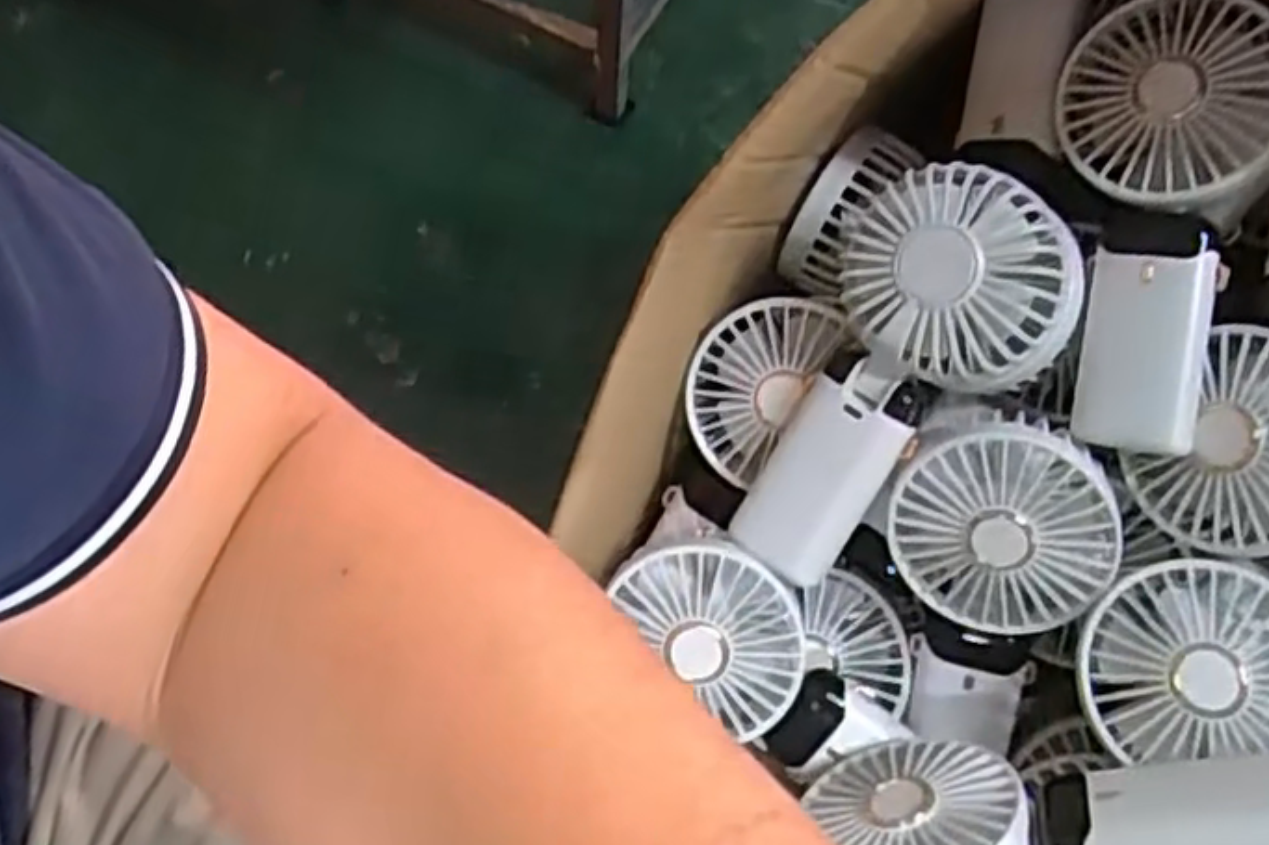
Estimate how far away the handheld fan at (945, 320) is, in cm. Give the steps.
Edge pixels: (1051, 206), (727, 532)
Physical size ≈ 18.8 cm
Apparent size = √((1051 − 727)² + (532 − 206)²) = 460 px
Focal length ≈ 1150 px
Distance = focal length × physical size / apparent size = 1150 × 18.8 / 460 = 47.0 cm
